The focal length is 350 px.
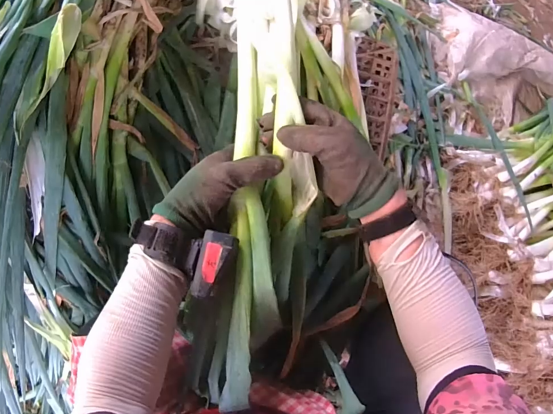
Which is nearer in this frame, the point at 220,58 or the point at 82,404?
the point at 82,404

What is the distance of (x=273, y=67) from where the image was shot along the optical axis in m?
0.366

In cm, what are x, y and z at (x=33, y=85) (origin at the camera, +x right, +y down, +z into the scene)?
(-29.4, -15.5, 33.3)

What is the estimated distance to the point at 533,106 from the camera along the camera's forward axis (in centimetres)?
100.2

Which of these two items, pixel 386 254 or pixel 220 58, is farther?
pixel 220 58

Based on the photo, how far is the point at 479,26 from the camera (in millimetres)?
891

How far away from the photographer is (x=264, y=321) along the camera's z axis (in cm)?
36.2

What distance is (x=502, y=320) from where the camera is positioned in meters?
0.655

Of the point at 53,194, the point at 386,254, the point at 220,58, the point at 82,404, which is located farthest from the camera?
the point at 220,58

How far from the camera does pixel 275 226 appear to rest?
411 millimetres

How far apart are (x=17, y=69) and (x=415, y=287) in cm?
53.2

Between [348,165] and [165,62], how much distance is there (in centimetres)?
41.5

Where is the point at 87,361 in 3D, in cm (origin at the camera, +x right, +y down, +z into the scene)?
(-16.8, 14.3, 26.1)

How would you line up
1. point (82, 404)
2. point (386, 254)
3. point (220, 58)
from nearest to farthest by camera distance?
point (82, 404) < point (386, 254) < point (220, 58)

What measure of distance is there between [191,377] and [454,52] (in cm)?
113.2

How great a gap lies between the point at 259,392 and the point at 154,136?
1.385 feet

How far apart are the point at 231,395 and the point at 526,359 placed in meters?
0.626

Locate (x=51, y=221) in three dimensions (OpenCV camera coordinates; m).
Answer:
(-0.309, 0.019, 0.408)

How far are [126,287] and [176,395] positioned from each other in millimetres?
147

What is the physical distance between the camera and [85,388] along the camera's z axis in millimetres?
247

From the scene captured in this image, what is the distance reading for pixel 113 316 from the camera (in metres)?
0.286

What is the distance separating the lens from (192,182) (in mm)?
346
